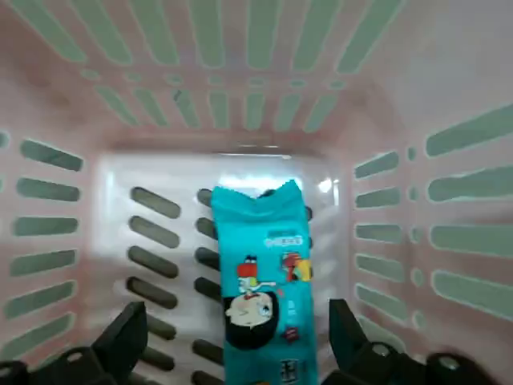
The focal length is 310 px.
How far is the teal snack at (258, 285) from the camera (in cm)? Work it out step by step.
Real size: about 4.5 cm
Edge pixels: (221, 288), (310, 281)
Size in the image = sqrt((310 - 221)^2 + (288 - 281)^2) = 89 px
Distance from the camera = focal length * real size / size in the image = 310 * 4.5 / 89 = 15.7 cm
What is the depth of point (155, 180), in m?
0.192
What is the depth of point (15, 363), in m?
0.095
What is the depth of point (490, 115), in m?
0.088
